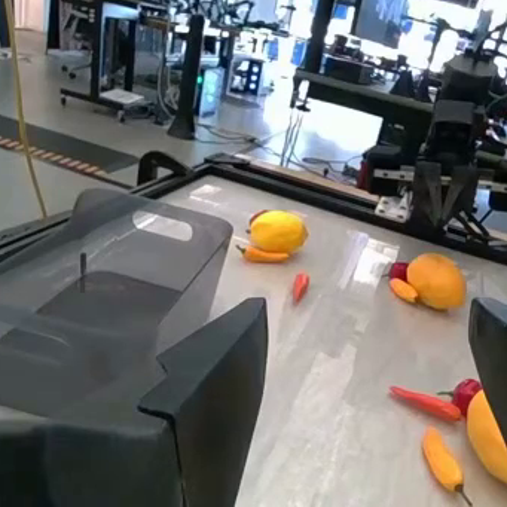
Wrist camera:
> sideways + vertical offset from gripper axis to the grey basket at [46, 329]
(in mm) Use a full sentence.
To center the grey basket at [46, 329] on the tool axis, the gripper moves 163 mm to the left and 77 mm down.
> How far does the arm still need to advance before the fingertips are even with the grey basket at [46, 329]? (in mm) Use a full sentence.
Along the tool axis, the grey basket sits beyond the tool tip by 131 mm.
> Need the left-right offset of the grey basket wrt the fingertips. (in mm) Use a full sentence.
The side-to-side move that centers the gripper on the grey basket is 163 mm to the left.
